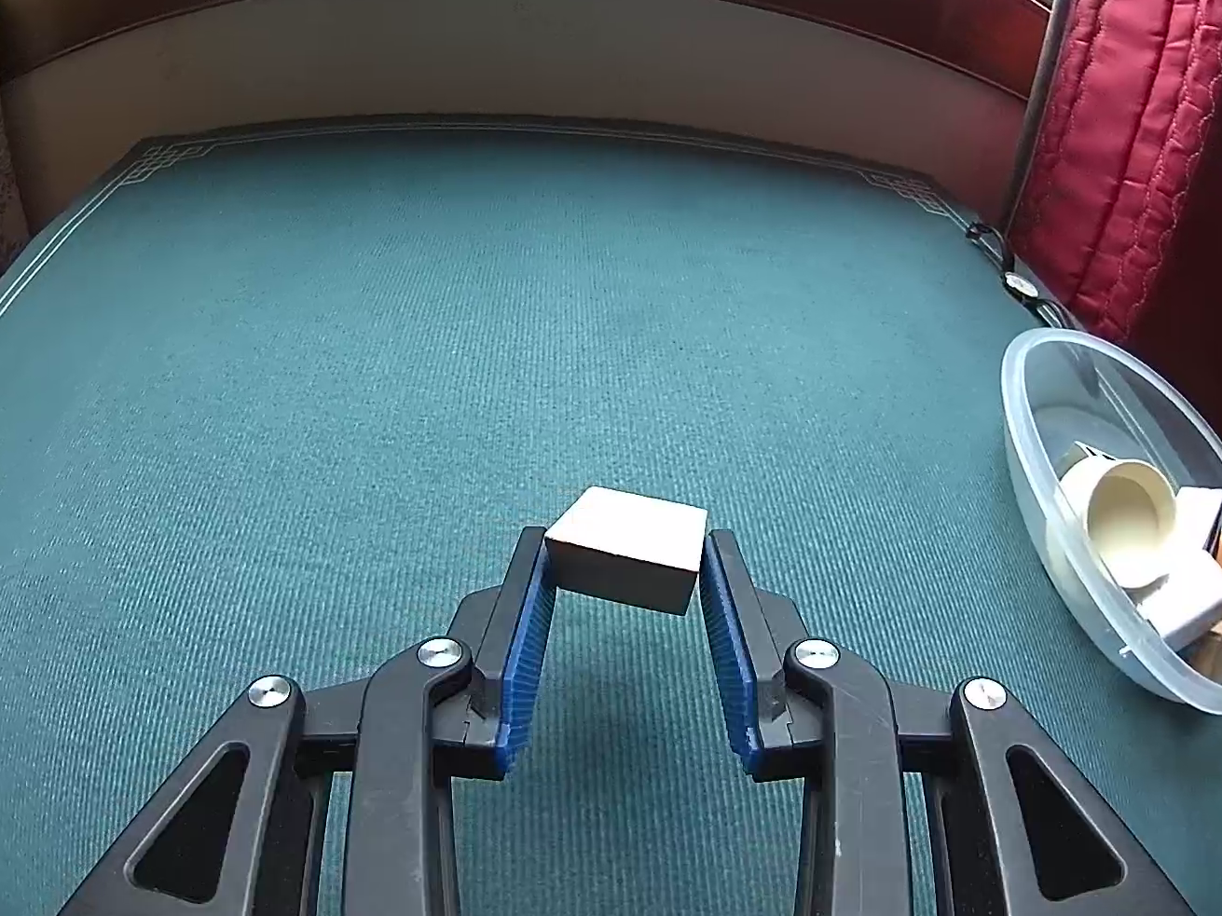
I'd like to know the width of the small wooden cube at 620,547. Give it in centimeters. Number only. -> 3.1
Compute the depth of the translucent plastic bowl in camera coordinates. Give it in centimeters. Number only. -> 26.0
